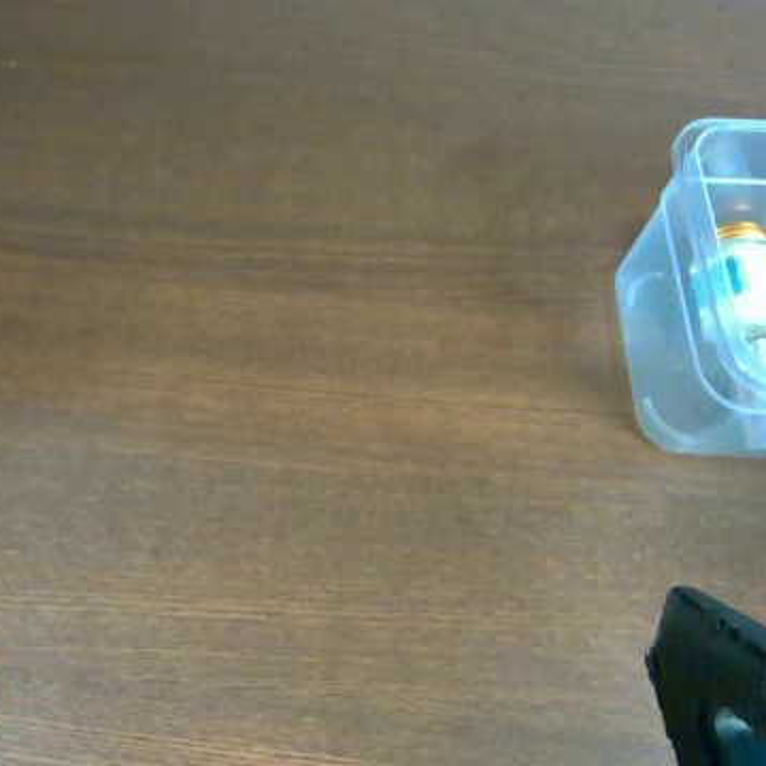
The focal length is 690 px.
the gold lid at (739, 230) horizontal side vs hand - right
tool tip to the gold lid at (739, 230) along axis - 27.7 centimeters
